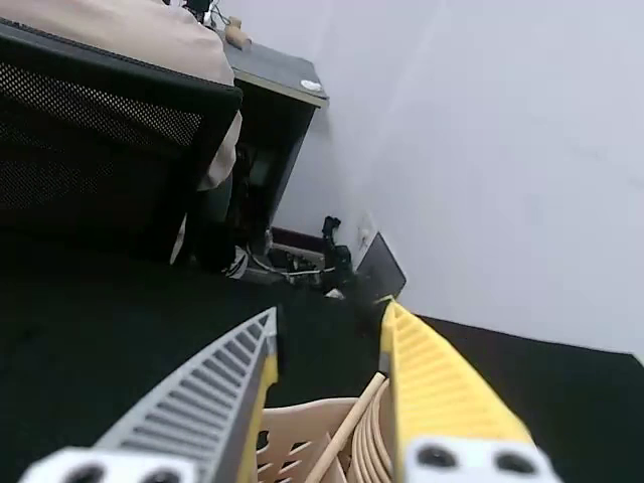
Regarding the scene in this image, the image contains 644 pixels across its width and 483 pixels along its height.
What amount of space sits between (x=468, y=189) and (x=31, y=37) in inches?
41.70

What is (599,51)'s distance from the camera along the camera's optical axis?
3.048 ft

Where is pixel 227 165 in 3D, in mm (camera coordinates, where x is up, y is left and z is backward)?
(111, 131, -725)

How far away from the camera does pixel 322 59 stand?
180.7 cm

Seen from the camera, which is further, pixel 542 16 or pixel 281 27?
pixel 281 27

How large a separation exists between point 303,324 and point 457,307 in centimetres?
77.0

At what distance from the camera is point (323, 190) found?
198.4 cm

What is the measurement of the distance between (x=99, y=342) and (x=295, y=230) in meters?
1.71

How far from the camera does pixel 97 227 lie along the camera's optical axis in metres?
0.59

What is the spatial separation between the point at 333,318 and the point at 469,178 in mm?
855

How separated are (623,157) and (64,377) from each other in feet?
3.04

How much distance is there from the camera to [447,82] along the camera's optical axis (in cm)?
143.8

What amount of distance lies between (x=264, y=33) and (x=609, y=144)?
4.430 ft

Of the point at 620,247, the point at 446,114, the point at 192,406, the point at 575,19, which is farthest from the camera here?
the point at 446,114

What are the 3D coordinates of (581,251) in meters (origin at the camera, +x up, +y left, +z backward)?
(-0.029, -0.509, -0.863)

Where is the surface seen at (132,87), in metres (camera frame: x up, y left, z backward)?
(0.142, 0.170, -0.438)

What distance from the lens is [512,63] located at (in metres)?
1.17

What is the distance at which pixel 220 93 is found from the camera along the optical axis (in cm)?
47.4

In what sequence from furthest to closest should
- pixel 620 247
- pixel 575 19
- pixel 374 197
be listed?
pixel 374 197
pixel 575 19
pixel 620 247

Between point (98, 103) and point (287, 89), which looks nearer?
point (98, 103)

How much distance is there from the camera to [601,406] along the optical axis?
0.56 meters

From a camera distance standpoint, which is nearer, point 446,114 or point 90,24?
point 90,24

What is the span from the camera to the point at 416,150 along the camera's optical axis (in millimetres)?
1525
